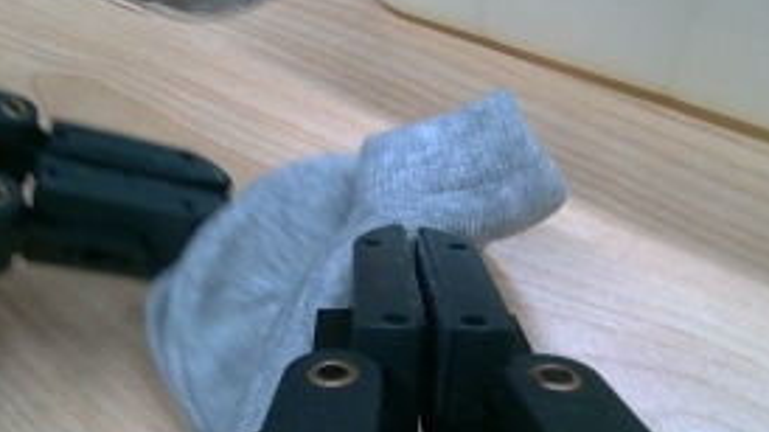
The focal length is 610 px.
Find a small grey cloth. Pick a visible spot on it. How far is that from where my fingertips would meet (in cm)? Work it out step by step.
Where the fingertips would meet: at (405, 304), depth ≈ 11.2 cm
Small grey cloth: at (456, 175), depth ≈ 9.6 cm
Forward = object depth - fingertip depth = 9.6 - 11.2 = -1.6 cm
Right of the fingertips ≈ 0.7 cm
Down from the fingertips ≈ -2.2 cm
Total distance = sqrt(forward^2 + right^2 + down^2) = sqrt((-1.6)^2 + 0.7^2 + (-2.2)^2) = 2.8 cm
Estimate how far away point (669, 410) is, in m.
0.122
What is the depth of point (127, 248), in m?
0.125
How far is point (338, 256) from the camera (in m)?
0.096
